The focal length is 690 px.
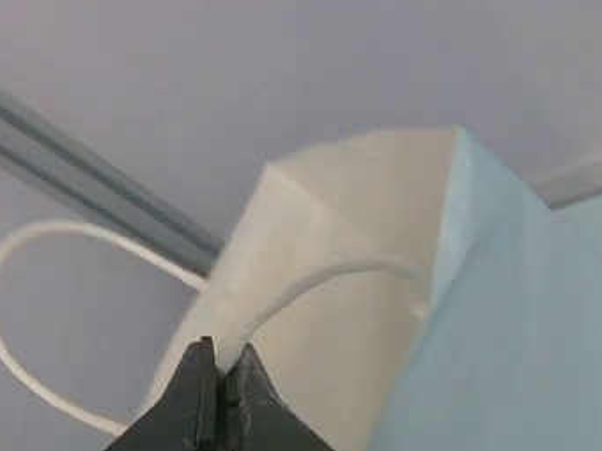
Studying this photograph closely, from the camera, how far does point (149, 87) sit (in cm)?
42.9

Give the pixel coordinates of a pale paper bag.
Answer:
(349, 301)

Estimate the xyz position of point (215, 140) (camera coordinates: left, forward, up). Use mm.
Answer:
(60, 475, 58)

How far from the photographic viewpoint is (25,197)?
446 mm

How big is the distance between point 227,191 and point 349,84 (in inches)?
5.33

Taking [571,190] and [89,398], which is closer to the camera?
[89,398]

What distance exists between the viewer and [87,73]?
0.414m

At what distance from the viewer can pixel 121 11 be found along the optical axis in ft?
1.239

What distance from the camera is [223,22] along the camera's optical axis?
0.392 meters

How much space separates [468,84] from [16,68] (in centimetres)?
27.7

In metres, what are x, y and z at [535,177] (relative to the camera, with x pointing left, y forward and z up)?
(-0.174, 0.538, 0.035)

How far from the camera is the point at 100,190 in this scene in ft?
1.590

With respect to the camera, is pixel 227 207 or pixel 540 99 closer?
pixel 540 99

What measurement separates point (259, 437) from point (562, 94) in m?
0.430

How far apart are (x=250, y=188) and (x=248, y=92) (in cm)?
10.3

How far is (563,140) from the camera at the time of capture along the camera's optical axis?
507 mm

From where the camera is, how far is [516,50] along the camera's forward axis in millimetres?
430

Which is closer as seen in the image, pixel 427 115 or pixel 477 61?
pixel 477 61
